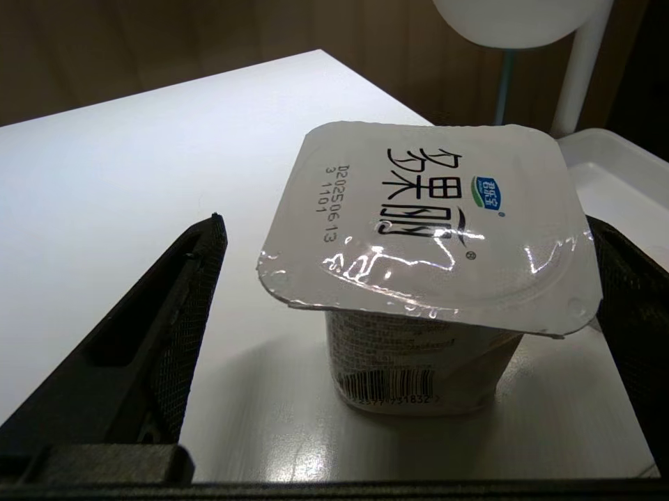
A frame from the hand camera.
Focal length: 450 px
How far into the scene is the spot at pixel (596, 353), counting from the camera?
Somewhere near 0.136 m.

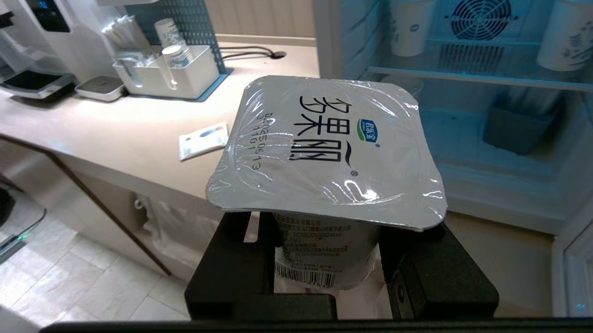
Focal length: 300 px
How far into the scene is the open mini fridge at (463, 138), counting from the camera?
Somewhere near 0.534 m.

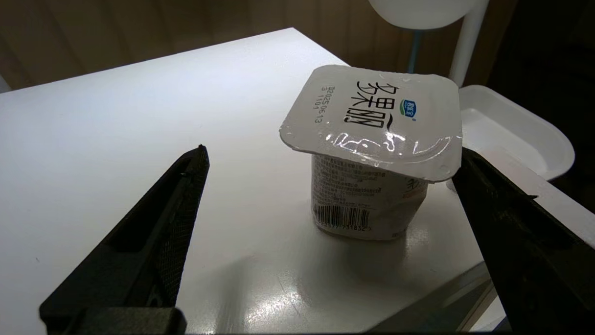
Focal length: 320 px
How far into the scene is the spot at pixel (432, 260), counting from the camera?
Somewhere near 0.146 m.

